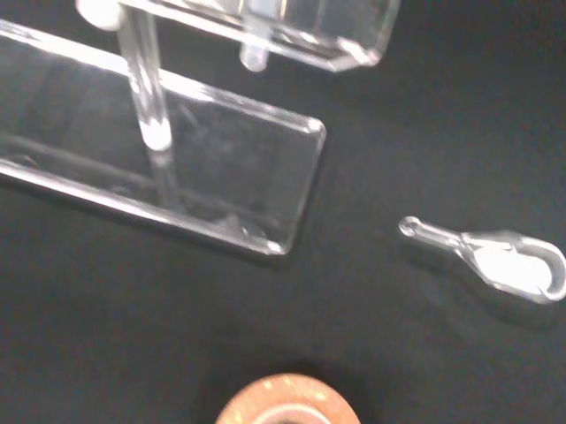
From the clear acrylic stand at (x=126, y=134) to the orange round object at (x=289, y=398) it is 0.187 metres.
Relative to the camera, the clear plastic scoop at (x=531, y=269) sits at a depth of 0.339 metres.
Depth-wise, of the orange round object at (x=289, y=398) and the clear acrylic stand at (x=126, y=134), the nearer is the orange round object.
